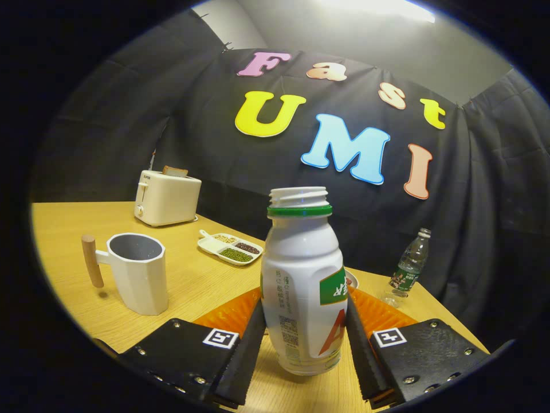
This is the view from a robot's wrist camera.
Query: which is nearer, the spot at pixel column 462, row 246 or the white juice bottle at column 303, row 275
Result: the white juice bottle at column 303, row 275
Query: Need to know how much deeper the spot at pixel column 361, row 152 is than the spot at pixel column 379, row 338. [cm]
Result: 55.9 cm
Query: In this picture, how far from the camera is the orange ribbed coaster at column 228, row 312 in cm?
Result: 9.8 cm
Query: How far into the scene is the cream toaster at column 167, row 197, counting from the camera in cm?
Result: 45.9 cm
